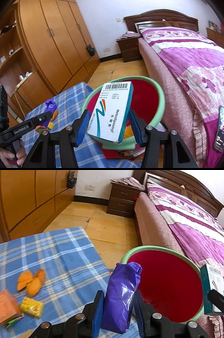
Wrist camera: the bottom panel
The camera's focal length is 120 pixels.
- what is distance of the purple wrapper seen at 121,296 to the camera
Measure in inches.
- About 4.3 in.
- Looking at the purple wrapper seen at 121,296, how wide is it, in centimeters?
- About 2.6 cm.
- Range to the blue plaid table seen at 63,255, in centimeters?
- About 27.3 cm.
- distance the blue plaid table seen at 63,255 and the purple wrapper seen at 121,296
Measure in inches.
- About 8.8 in.
